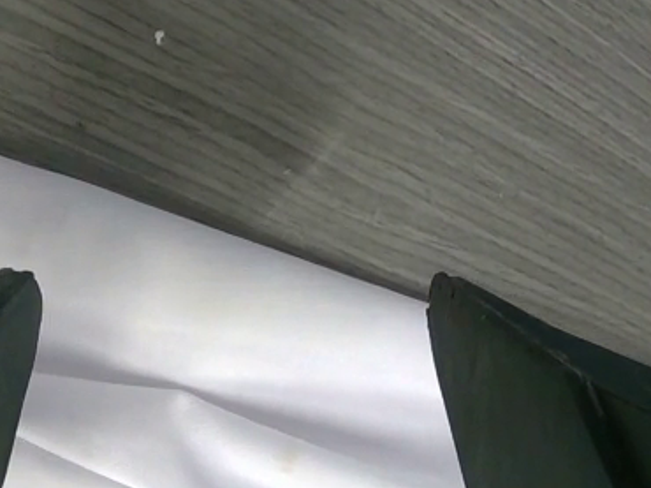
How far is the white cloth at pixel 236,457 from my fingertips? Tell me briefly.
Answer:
The fingertips are 8.7 centimetres from the white cloth at pixel 236,457.
